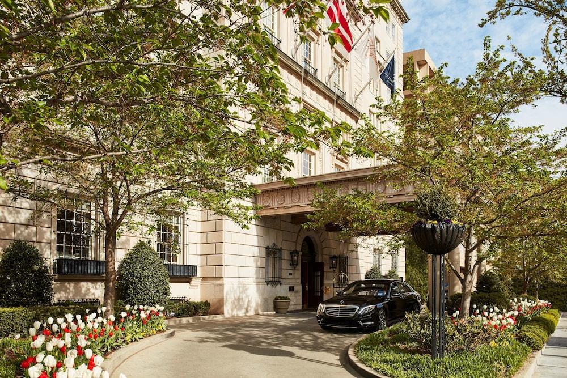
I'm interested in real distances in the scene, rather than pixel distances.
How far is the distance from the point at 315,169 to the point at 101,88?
20184mm

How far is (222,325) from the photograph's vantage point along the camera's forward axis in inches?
678

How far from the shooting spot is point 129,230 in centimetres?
1420

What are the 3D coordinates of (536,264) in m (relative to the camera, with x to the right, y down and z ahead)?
(11.73, 3.49, 22.89)

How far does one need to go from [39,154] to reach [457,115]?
9590 mm

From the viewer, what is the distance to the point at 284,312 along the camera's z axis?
76.0ft

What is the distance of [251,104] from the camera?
24.9ft

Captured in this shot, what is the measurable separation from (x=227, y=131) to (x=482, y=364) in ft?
18.6

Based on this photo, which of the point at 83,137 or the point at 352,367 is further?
the point at 83,137

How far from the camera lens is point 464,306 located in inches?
483

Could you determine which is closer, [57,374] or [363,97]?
[57,374]

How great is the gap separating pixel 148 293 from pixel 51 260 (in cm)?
311

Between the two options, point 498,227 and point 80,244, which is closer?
point 498,227

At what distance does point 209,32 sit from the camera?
23.2ft

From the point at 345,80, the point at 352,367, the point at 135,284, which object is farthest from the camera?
the point at 345,80

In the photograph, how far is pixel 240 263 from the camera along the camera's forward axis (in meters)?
21.2

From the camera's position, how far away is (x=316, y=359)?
35.1 ft

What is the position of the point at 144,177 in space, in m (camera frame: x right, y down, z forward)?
(-3.75, -0.32, 13.37)

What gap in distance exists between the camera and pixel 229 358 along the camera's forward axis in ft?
34.6

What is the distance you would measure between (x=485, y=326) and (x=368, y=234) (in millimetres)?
3736

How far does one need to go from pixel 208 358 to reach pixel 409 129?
7041 mm

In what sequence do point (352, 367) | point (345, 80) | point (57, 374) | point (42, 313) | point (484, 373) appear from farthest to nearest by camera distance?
point (345, 80) → point (42, 313) → point (352, 367) → point (484, 373) → point (57, 374)

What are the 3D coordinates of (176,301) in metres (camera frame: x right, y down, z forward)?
(-4.13, 4.36, 19.11)
